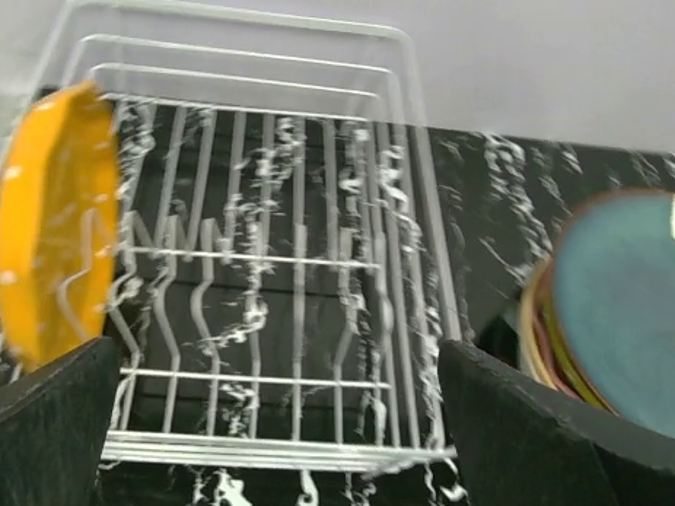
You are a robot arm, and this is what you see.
Looking down from my wrist, is the yellow plate seen at <59, 298> off to my left?
Yep.
What is the forward (approach-axis) distance from the jaw tips to the yellow plate seen at <59, 298> in cm? Answer in a sentence.
Depth-wise, along the approach, the yellow plate seen at <59, 298> lies in front of the fingers by 13.9 cm.
